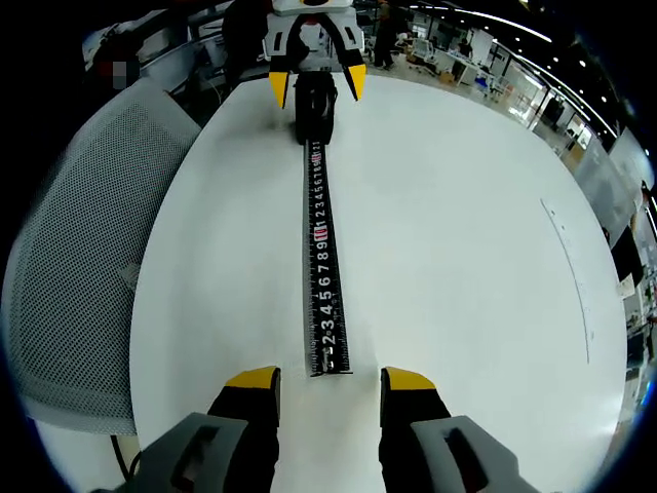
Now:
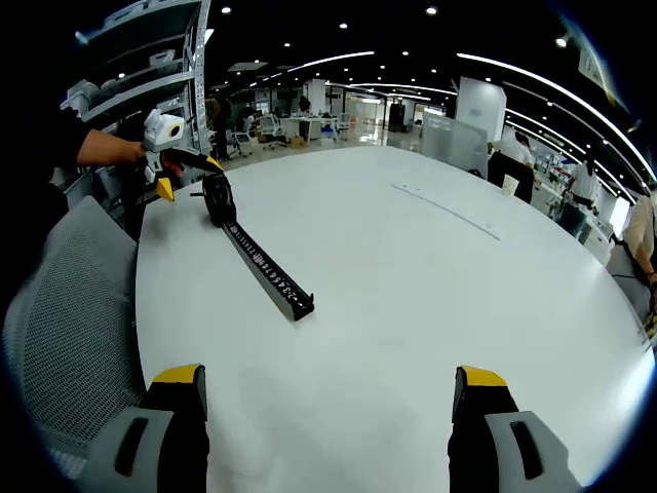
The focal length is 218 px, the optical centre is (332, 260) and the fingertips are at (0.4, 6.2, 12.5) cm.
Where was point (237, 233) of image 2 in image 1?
[317, 163]
